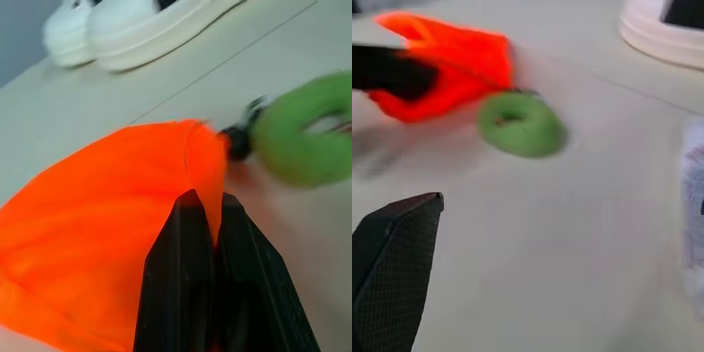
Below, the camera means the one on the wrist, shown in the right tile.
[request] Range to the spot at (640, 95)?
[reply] ~13.1 inches
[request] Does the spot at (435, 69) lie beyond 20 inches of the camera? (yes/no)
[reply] no
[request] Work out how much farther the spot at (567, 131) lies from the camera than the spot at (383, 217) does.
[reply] ~8.6 inches
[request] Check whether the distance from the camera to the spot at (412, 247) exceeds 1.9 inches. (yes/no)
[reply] yes
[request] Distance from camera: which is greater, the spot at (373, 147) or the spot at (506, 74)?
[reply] the spot at (506, 74)
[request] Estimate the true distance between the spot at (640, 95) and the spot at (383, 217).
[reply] ~11.8 inches
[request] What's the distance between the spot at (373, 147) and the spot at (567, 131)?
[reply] ~5.9 inches
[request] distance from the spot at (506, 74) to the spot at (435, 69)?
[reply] ~2.8 inches
